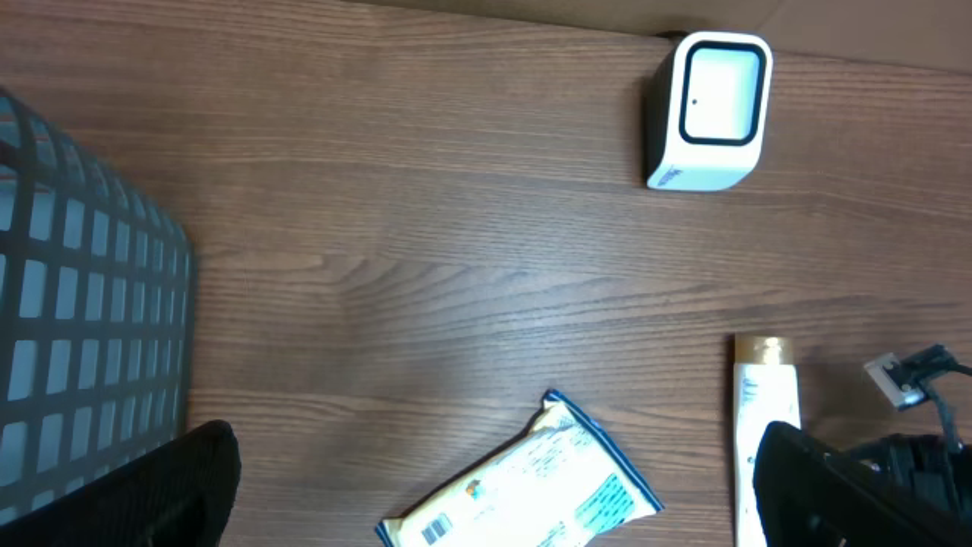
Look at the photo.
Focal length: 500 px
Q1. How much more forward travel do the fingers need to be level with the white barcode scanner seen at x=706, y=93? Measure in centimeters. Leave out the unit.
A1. 37.3

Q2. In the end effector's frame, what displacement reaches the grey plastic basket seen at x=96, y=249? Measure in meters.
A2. 0.215 to the left, 0.033 down and 0.175 forward

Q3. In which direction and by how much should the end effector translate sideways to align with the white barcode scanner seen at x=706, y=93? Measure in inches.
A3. 7.3 to the right

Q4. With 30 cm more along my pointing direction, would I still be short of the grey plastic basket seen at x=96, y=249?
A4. Nope

